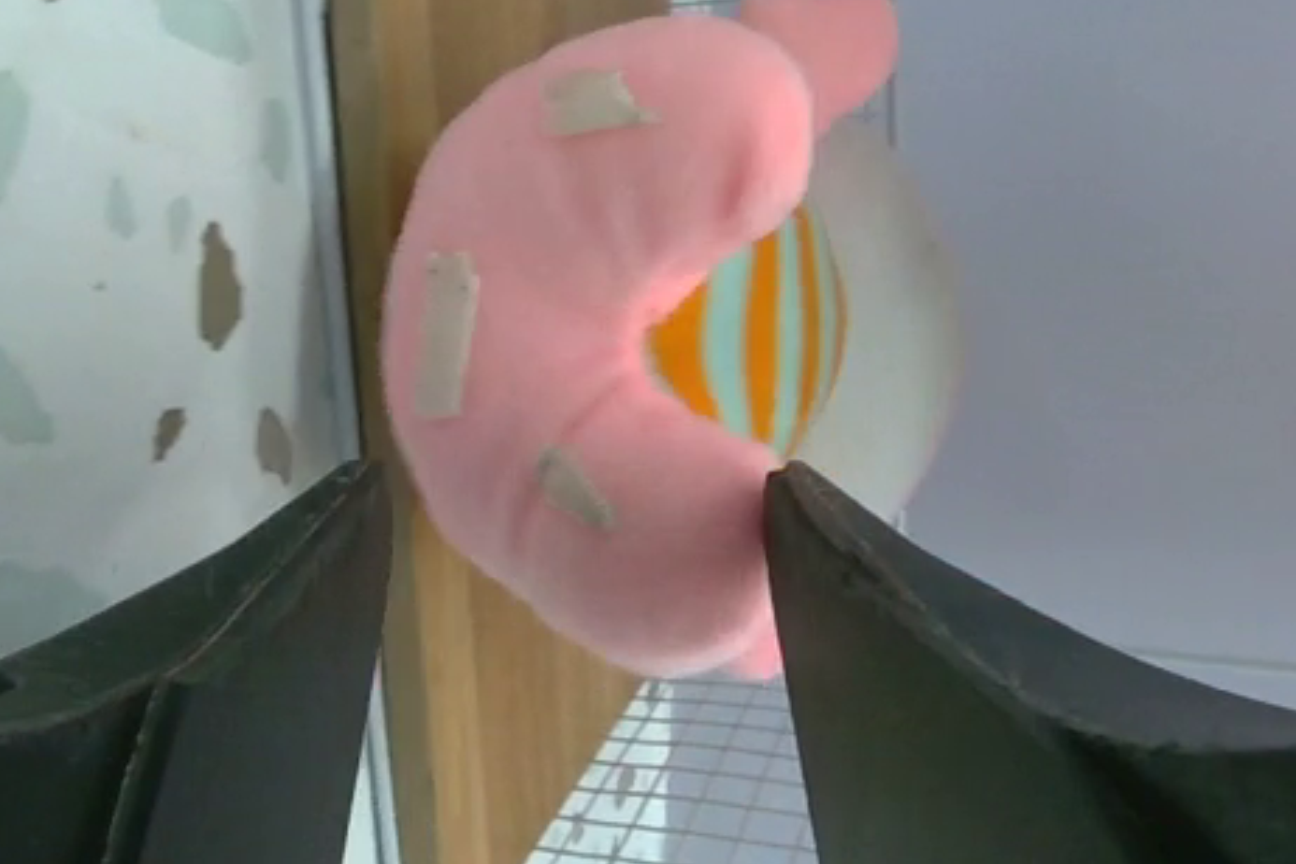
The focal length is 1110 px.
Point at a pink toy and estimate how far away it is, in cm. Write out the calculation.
Pixel: (626, 161)
Edges: (554, 625), (669, 19)
Span in pixels = sqrt((669 - 554)^2 + (625 - 19)^2) = 617 px
Physical span: about 8.7 cm
Distance = focal length * physical span / span in pixels = 1110 * 8.7 / 617 = 15.7 cm
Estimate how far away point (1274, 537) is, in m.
0.38
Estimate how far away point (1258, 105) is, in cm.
40.2
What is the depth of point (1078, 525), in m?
0.40
